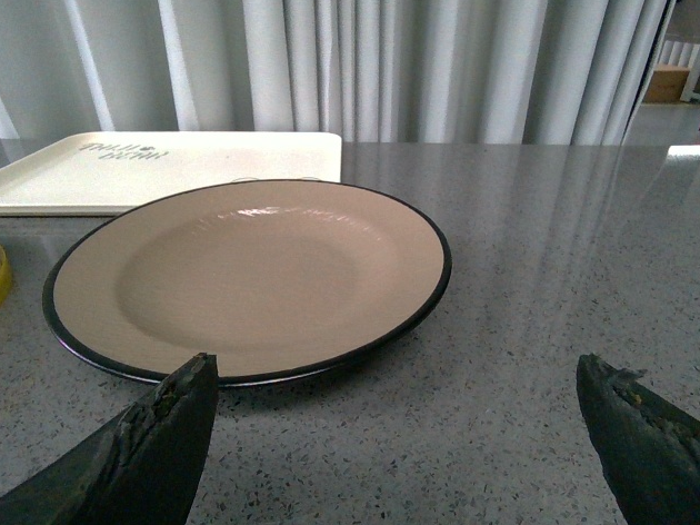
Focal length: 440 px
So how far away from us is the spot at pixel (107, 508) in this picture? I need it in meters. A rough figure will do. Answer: 0.06 m
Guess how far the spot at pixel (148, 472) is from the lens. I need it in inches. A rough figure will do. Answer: 3 in
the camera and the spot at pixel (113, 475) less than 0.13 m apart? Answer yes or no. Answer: yes
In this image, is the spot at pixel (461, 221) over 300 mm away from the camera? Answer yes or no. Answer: yes
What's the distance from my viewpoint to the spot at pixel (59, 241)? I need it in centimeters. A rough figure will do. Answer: 37 cm
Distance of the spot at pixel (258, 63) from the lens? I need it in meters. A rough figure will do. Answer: 0.61 m
